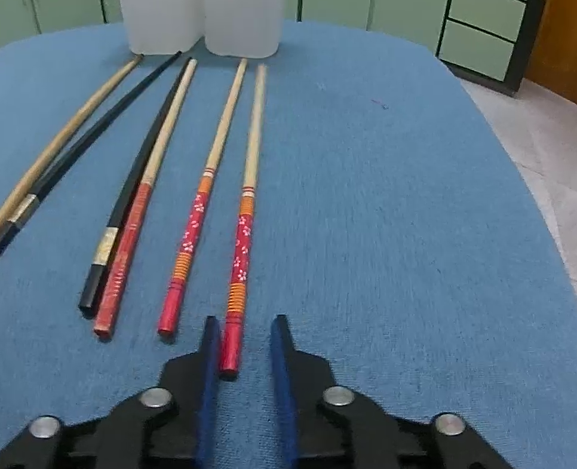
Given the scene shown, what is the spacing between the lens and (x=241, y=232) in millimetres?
153

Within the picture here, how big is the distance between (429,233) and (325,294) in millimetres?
64

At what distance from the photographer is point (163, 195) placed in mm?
170

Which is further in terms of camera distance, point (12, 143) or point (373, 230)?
point (12, 143)

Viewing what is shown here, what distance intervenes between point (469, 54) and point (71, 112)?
74.05 inches

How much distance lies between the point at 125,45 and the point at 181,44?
7.8 cm

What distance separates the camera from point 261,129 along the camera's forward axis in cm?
21.3

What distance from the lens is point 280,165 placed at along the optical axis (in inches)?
7.52

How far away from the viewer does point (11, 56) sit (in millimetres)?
323

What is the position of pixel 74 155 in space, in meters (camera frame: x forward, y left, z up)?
(0.185, 0.124, 0.047)

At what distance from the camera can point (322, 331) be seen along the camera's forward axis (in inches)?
5.13

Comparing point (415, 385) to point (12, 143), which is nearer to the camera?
point (415, 385)

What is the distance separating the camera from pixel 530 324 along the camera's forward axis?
5.39 inches

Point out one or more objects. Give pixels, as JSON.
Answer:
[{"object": "tiled floor", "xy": [574, 162]}]

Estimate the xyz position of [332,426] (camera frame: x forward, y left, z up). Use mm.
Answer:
(69, -10, -40)

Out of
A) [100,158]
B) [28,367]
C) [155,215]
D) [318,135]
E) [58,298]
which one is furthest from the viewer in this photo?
[318,135]

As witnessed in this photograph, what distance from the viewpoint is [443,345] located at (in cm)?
12.9

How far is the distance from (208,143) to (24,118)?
0.527 feet
